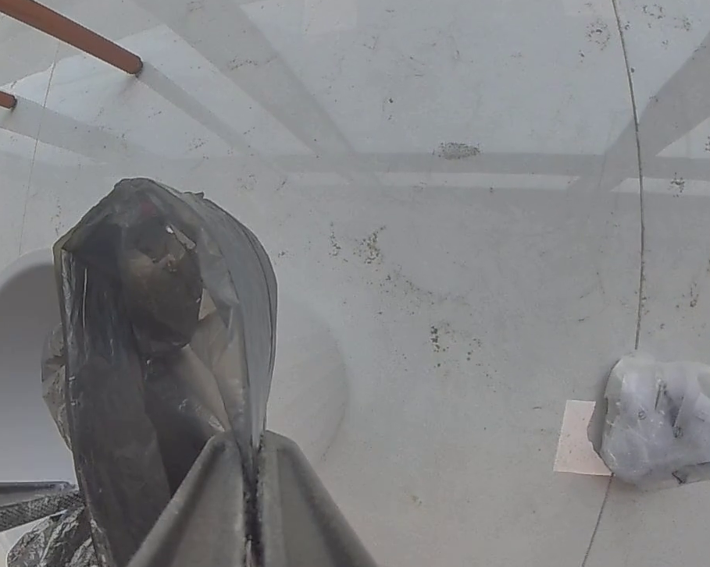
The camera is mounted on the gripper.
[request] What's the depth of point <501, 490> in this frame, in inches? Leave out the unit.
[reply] 13.2
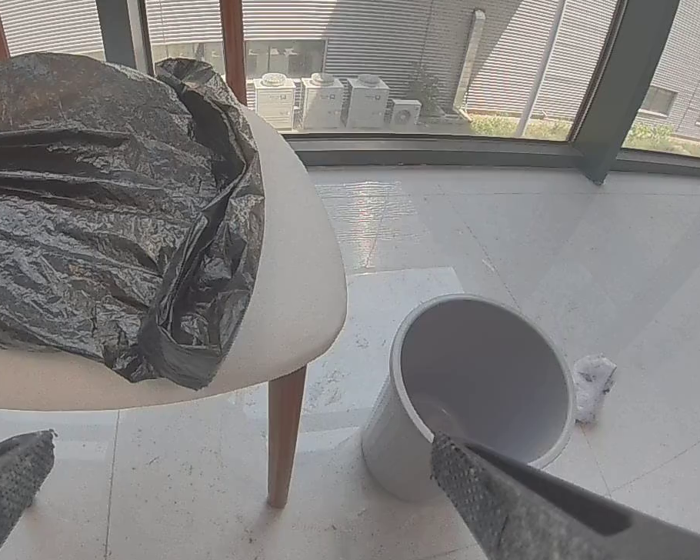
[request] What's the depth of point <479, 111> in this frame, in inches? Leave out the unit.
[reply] 46.4
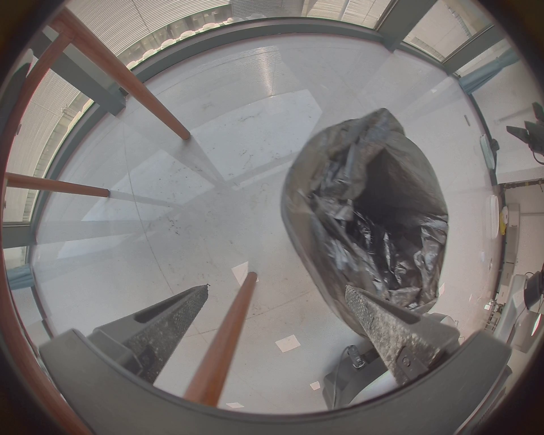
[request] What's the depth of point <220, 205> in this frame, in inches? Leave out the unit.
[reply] 13.8
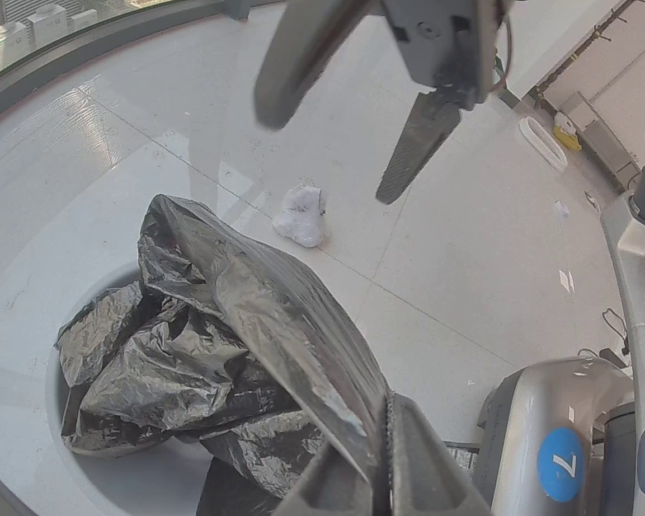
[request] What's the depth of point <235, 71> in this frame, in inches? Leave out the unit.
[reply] 28.8
